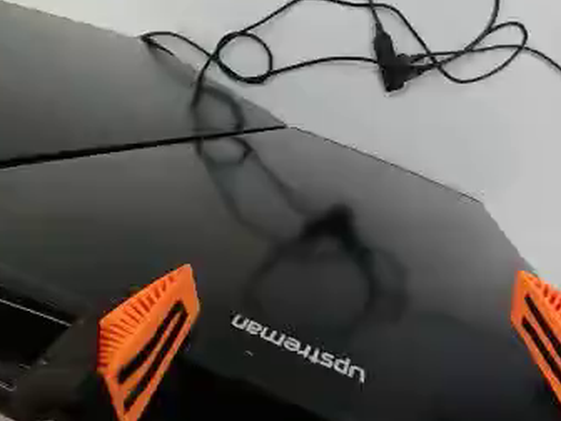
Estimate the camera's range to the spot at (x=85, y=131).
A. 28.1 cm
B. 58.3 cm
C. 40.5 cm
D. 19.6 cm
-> C
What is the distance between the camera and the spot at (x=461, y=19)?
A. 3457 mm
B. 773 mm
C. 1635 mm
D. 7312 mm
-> B
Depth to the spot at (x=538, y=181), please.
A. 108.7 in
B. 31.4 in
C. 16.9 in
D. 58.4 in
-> B
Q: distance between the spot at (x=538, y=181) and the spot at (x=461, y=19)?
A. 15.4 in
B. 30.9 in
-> A
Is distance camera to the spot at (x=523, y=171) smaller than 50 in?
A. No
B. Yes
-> B
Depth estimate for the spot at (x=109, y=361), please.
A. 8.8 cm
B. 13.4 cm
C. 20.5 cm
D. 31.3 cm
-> B
